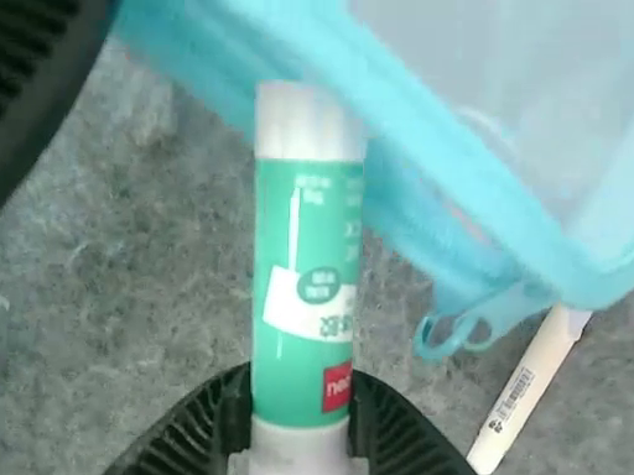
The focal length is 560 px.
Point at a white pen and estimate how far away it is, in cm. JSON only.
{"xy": [535, 382], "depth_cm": 20.7}
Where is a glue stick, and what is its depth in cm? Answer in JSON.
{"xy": [301, 308], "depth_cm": 10.4}
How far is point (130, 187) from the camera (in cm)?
18.8
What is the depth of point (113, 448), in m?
0.215
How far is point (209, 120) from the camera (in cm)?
18.3
